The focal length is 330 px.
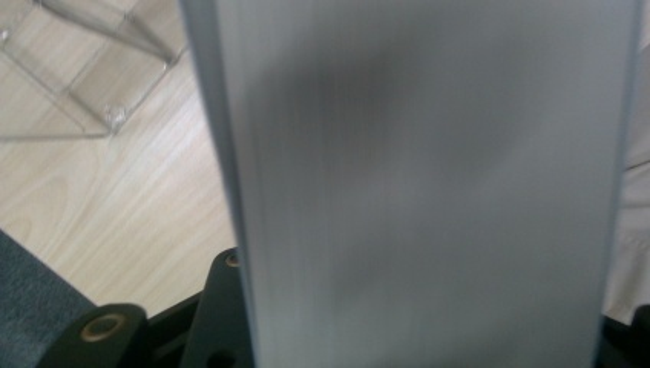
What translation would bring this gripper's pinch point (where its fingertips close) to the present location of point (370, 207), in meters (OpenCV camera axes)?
(-0.003, -0.003, -0.059)

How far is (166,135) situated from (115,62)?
6.6 cm

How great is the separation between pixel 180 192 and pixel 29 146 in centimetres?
12.2

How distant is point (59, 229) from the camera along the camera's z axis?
10.72 inches

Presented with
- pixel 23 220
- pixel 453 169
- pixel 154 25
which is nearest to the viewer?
pixel 453 169

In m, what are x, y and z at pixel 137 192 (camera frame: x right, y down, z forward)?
(-0.152, 0.007, 0.269)

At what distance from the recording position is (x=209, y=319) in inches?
2.59

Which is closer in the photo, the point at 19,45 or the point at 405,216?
the point at 405,216

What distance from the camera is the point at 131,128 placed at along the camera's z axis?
10.25 inches

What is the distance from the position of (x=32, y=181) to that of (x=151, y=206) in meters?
0.10

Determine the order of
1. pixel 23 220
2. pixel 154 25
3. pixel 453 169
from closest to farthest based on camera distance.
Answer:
pixel 453 169, pixel 154 25, pixel 23 220

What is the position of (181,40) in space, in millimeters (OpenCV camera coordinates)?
(-108, -108, 250)

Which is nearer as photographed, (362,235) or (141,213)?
(362,235)

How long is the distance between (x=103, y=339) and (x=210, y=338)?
19 millimetres

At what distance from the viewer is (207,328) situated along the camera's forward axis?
0.06m

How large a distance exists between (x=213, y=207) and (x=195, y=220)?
0.062 ft

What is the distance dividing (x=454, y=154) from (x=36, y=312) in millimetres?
1405

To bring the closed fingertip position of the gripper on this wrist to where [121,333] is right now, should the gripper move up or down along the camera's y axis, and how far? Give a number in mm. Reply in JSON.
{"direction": "down", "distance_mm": 21}

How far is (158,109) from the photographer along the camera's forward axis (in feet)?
0.85

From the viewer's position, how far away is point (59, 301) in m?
1.03

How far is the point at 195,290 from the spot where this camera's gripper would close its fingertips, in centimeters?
22.6

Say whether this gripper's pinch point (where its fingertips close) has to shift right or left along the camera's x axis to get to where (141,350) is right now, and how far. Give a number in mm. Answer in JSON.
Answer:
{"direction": "left", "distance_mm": 45}

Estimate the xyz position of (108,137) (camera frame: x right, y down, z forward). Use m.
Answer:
(-0.171, -0.037, 0.261)

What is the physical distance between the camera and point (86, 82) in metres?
0.25

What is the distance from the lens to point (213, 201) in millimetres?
272

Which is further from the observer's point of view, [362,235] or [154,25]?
[154,25]

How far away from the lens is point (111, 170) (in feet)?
0.87
